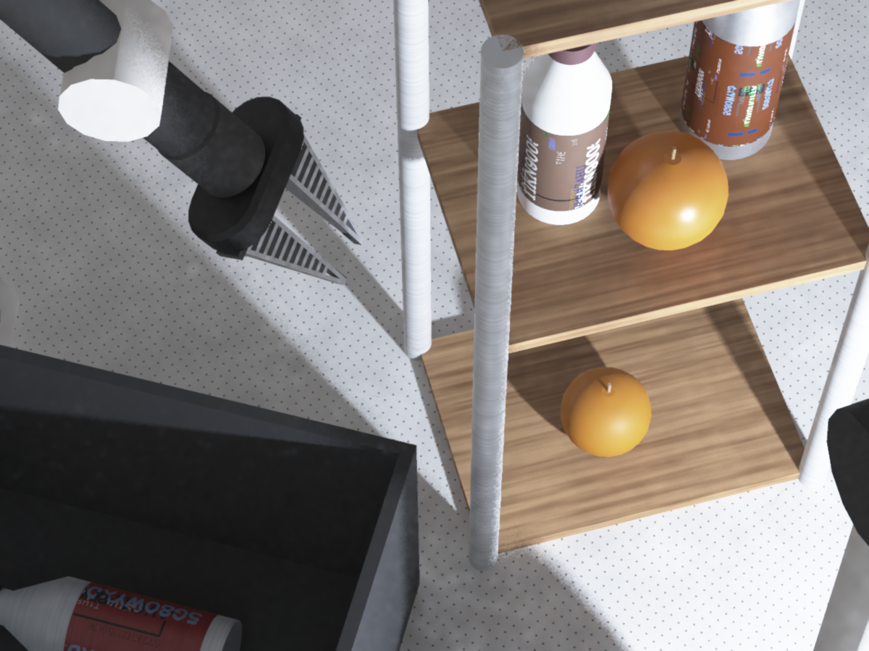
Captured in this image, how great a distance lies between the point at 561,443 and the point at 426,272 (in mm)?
177

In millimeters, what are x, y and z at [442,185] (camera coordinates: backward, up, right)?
(-1394, 93, 6)

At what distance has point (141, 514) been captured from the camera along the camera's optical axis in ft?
5.214

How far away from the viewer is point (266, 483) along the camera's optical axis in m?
1.483

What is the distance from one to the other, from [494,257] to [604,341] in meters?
0.475

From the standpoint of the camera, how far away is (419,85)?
1380 millimetres

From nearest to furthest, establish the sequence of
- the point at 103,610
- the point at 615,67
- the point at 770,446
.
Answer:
the point at 103,610 → the point at 770,446 → the point at 615,67

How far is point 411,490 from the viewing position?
1.420 metres

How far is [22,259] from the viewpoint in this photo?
173.4 cm

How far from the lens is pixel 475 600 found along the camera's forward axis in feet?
5.159

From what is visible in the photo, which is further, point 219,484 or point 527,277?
point 219,484

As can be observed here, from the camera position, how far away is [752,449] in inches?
64.06

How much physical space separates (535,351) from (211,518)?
0.978ft

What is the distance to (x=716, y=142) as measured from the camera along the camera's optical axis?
139.1 cm

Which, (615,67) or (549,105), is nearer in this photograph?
(549,105)

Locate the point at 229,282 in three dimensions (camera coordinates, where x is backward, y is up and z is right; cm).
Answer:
(-172.1, 3.5, -16.8)

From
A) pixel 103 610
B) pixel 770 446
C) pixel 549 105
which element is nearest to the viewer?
pixel 549 105

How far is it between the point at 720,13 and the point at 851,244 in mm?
319

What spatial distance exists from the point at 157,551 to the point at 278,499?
142mm

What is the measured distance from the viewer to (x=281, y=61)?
72.49 inches

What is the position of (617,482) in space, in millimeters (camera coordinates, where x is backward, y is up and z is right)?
(-1613, -120, 141)

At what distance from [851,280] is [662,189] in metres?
0.457

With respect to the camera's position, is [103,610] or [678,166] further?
[103,610]
